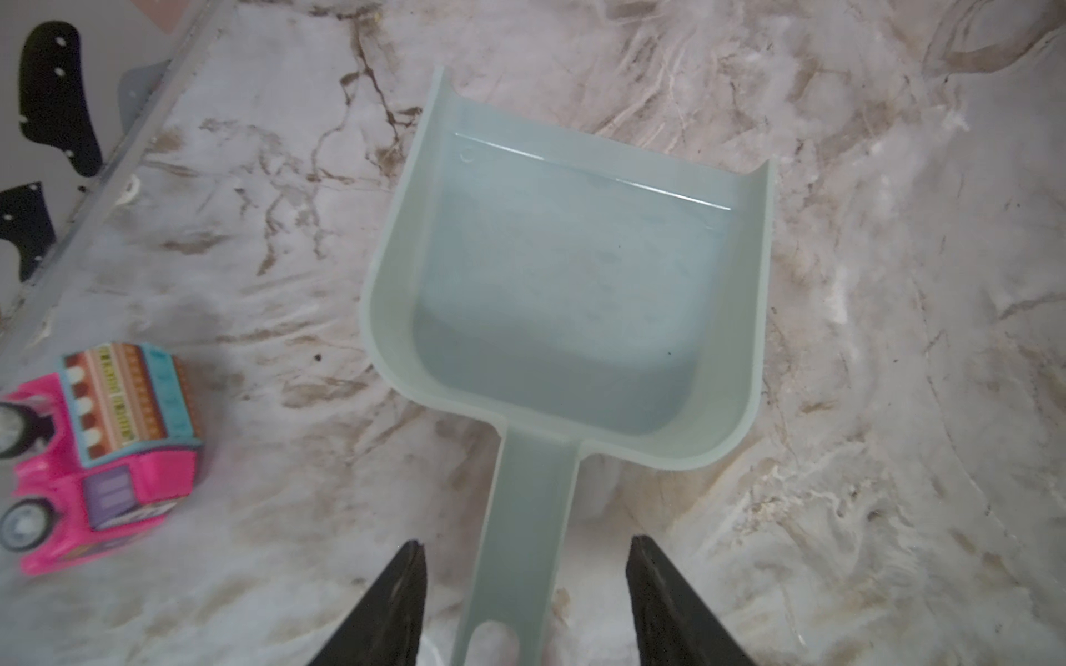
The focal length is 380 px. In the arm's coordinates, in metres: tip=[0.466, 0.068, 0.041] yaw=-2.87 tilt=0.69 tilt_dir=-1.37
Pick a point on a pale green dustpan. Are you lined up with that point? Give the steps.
Pale green dustpan: pixel (564, 294)
Going straight down, the gripper lands at: (517, 538)
Gap right in the image ≈ 0.017 m
Gap up in the image ≈ 0.077 m
Image right, in the arm's axes = (cos(yaw), sin(yaw)) = (cos(-2.87), sin(-2.87)) = (-0.963, -0.268)
Image up, in the arm's axes = (-sin(yaw), cos(yaw)) = (0.268, -0.963)
Move = gap right · image right + gap up · image up = 0.017 · (-0.963, -0.268) + 0.077 · (0.268, -0.963) = (0.004, -0.079) m
New position = tip + move = (0.466, 0.068) + (0.004, -0.079) = (0.470, -0.011) m
Distance to move = √(0.004² + (-0.079)²) = 0.079 m
Lined up (within 0.02 m)? 0.079 ≥ 0.02, so no
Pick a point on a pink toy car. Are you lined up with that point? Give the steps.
Pink toy car: pixel (105, 417)
Going straight down, the gripper lands at: (517, 538)
Gap right in the image ≈ -0.108 m
Gap up in the image ≈ 0.035 m
Image right, in the arm's axes = (cos(yaw), sin(yaw)) = (cos(-2.87), sin(-2.87)) = (-0.963, -0.268)
Image up, in the arm's axes = (-sin(yaw), cos(yaw)) = (0.268, -0.963)
Move = gap right · image right + gap up · image up = -0.108 · (-0.963, -0.268) + 0.035 · (0.268, -0.963) = (0.113, -0.005) m
New position = tip + move = (0.466, 0.068) + (0.113, -0.005) = (0.579, 0.063) m
Distance to move = √(0.113² + (-0.005)²) = 0.113 m
Lined up (within 0.02 m)? 0.113 ≥ 0.02, so no
